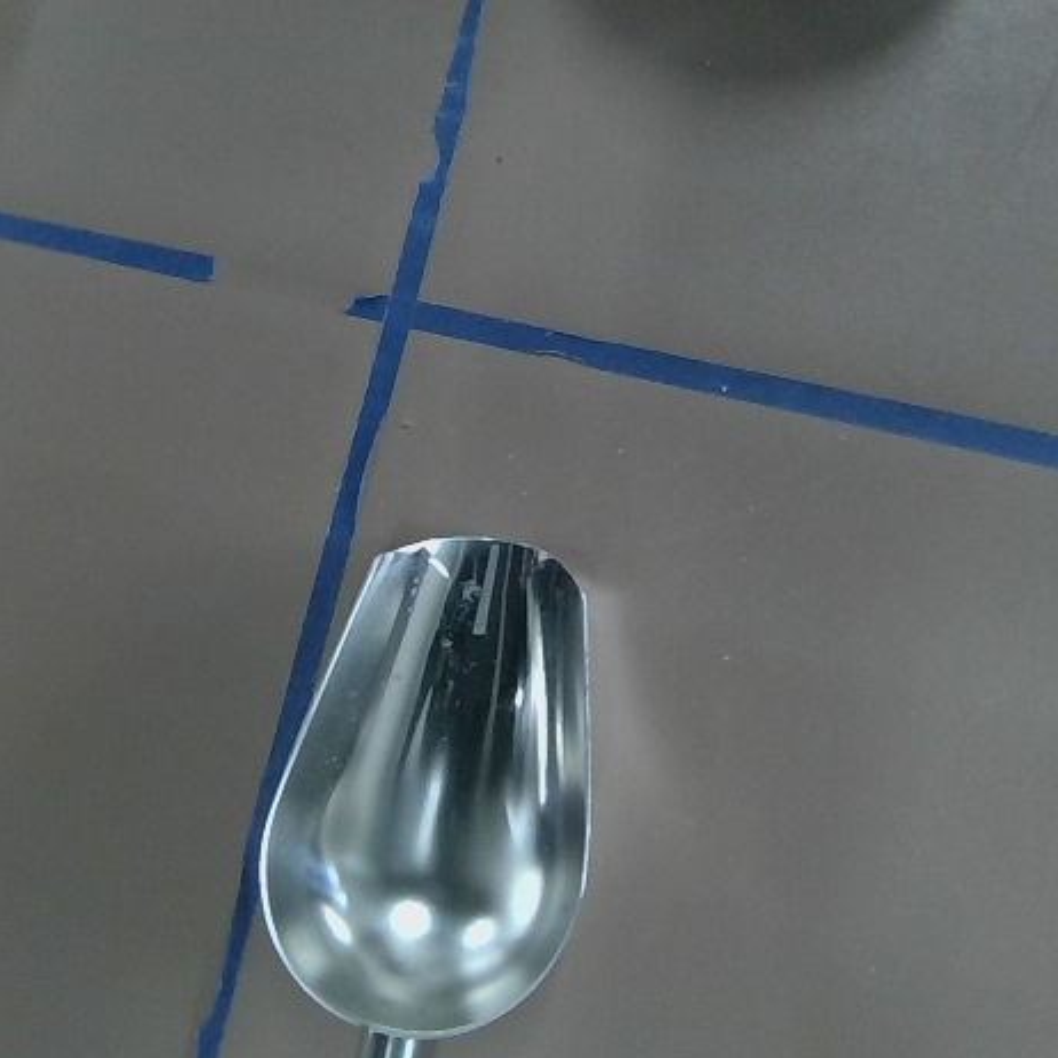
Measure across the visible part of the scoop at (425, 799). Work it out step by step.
Actual size ≈ 15.1 cm
Edges: (425, 541), (425, 1038)
Apparent size = 1038 - 541 = 497 px
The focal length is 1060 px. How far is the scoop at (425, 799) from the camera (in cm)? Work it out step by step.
Depth = focal length · actual size / apparent size = 1060 · 15.1 / 497 = 32.2 cm
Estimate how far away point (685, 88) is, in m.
0.348
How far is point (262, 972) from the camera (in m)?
0.363
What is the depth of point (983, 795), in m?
0.321
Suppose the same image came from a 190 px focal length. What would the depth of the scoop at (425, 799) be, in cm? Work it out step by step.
Depth = focal length · actual size / apparent size = 190 · 15.1 / 497 = 5.8 cm
